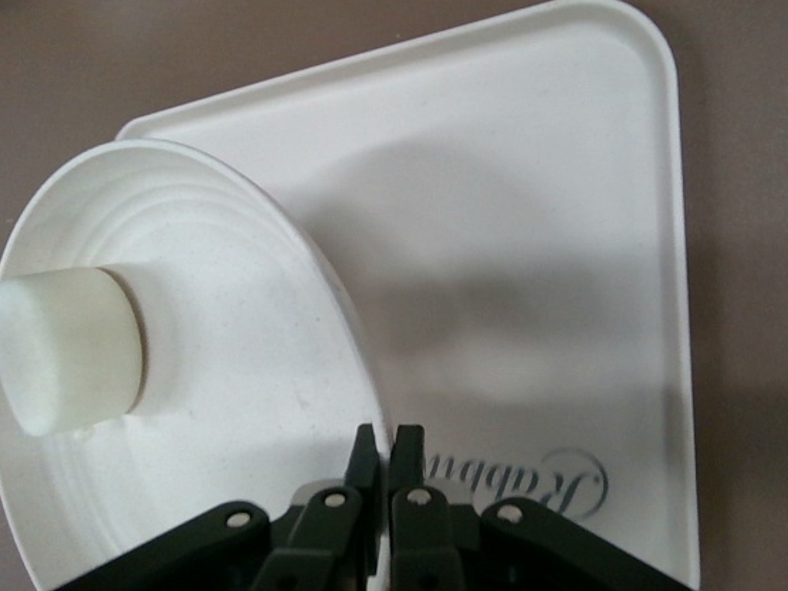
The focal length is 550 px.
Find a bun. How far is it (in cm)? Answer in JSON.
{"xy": [66, 350], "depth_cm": 20.5}
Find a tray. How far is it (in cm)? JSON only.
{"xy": [538, 239], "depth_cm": 20.3}
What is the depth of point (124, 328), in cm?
22.0
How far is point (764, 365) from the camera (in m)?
0.17
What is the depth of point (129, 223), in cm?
21.0
